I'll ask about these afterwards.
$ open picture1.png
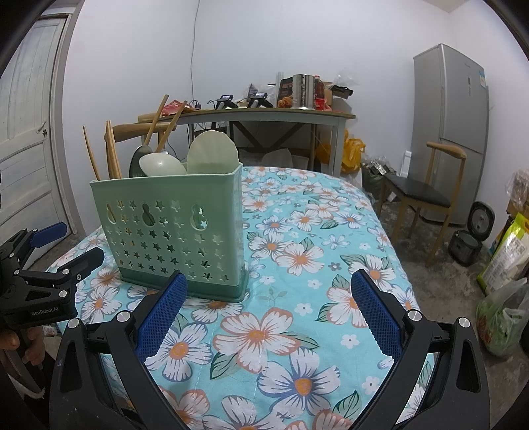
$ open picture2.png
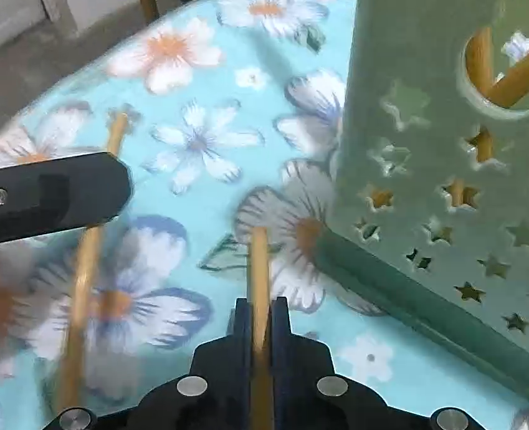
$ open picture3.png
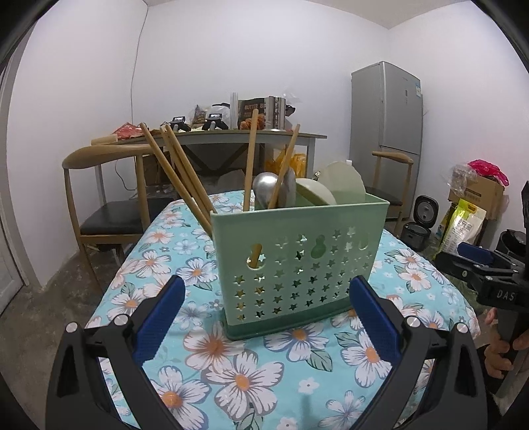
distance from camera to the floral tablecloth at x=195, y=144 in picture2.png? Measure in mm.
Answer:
159 mm
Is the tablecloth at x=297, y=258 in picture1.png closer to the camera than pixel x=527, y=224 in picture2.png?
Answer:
Nope
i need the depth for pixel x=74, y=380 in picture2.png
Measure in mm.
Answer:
109 mm
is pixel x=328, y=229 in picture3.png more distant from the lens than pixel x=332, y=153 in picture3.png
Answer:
Nope
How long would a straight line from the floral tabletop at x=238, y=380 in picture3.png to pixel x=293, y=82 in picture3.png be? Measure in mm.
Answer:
2384 mm
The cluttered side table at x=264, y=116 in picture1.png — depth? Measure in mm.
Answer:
777 mm
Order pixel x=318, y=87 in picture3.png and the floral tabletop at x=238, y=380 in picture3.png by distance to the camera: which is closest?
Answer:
The floral tabletop at x=238, y=380 in picture3.png
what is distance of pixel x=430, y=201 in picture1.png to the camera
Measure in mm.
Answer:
784 mm
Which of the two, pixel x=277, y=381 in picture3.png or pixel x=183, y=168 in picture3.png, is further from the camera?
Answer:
Pixel x=183, y=168 in picture3.png
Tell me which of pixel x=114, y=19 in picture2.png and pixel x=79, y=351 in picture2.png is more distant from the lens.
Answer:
Pixel x=114, y=19 in picture2.png
